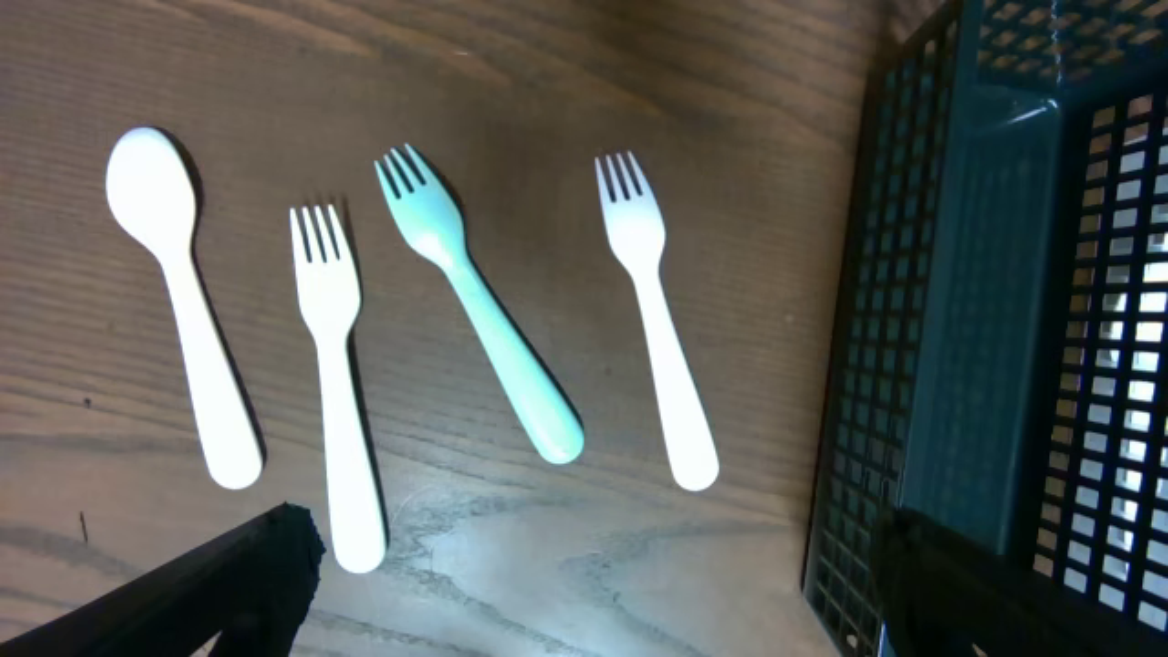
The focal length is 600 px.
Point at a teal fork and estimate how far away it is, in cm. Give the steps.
Location: (424, 208)
Endpoints: (389, 156), (576, 454)
Size in pixels = sqrt((576 - 389)^2 + (454 - 156)^2) = 352 px
Physical size: about 15.8 cm
Distance = focal length * physical size / size in pixels = 600 * 15.8 / 352 = 26.9 cm
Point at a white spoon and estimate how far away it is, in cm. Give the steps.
Location: (148, 181)
Endpoints: (127, 133), (257, 478)
Size in pixels = sqrt((257 - 127)^2 + (478 - 133)^2) = 369 px
Physical size: about 15.8 cm
Distance = focal length * physical size / size in pixels = 600 * 15.8 / 369 = 25.7 cm
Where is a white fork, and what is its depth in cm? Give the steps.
Location: (325, 272)
Endpoints: (317, 207), (367, 570)
Size in pixels = sqrt((367 - 317)^2 + (570 - 207)^2) = 366 px
Physical size: about 16.3 cm
Distance = focal length * physical size / size in pixels = 600 * 16.3 / 366 = 26.7 cm
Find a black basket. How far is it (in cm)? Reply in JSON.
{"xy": [995, 411], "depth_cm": 28.8}
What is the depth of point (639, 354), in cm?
27.5
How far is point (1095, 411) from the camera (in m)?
0.259
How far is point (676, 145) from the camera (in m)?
0.275
